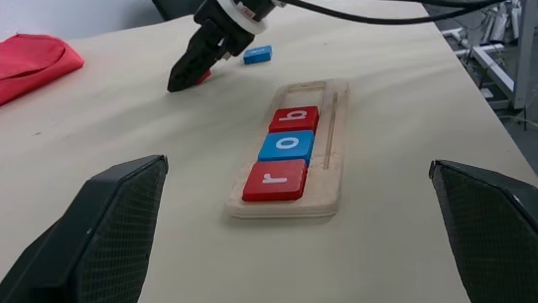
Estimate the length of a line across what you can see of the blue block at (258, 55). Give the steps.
True size ≈ 3.4 cm
Opposite edges: (242, 59), (271, 52)
Apparent size = √((271 − 242)² + (59 − 52)²) = 30 px
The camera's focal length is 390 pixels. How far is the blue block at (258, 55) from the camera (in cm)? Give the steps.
Depth = focal length × true size / apparent size = 390 × 3.4 / 30 = 44.2 cm
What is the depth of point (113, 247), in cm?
6.9
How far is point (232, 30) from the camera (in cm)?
38.2
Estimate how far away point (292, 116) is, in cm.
28.9
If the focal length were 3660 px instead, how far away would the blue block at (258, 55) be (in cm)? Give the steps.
Depth = focal length × true size / apparent size = 3660 × 3.4 / 30 = 414.8 cm
